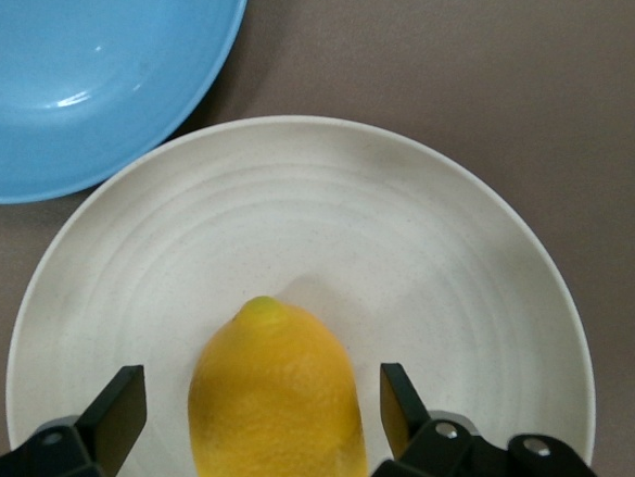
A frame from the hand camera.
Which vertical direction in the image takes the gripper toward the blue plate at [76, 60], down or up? up
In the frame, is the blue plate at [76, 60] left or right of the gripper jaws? left
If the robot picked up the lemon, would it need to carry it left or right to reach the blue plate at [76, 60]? left
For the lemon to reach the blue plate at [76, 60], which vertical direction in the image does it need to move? up
